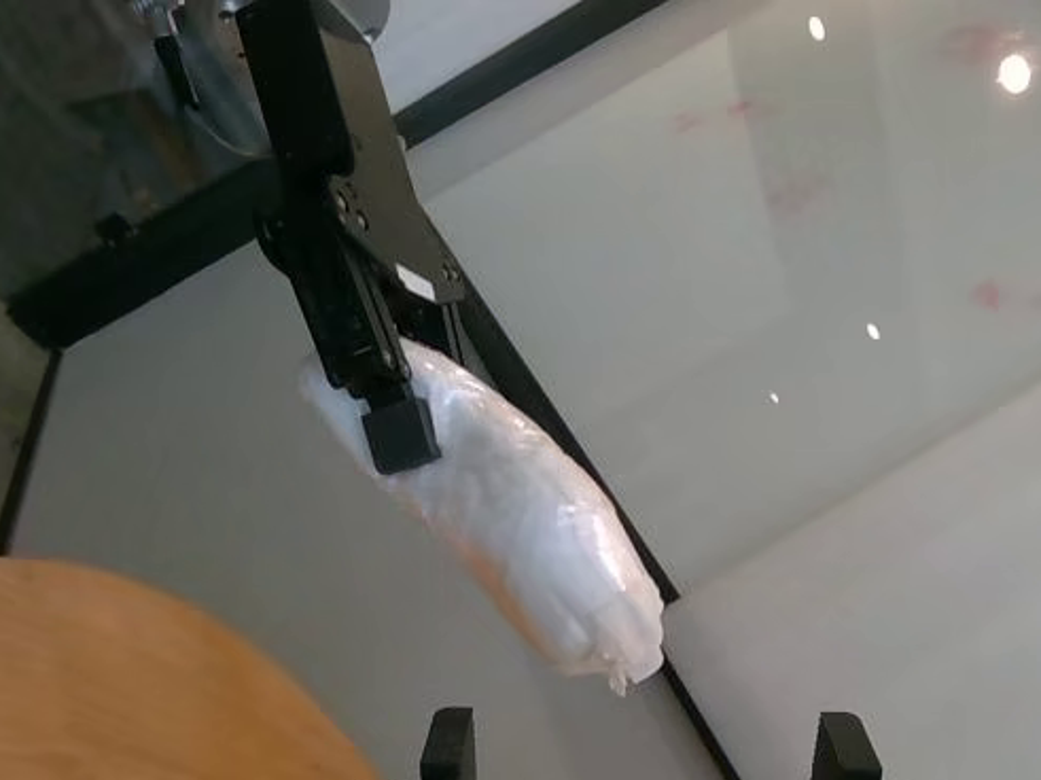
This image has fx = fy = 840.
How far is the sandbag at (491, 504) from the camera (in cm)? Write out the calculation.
Physical span ≈ 4.2 cm
Endpoints: (452, 543), (556, 443)
Span in the image = √((556 − 452)² + (543 − 443)²) = 144 px
Distance = focal length × physical span / span in the image = 840 × 4.2 / 144 = 24.5 cm
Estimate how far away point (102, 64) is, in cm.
261.9
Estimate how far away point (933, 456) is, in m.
0.857
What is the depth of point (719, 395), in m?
1.062
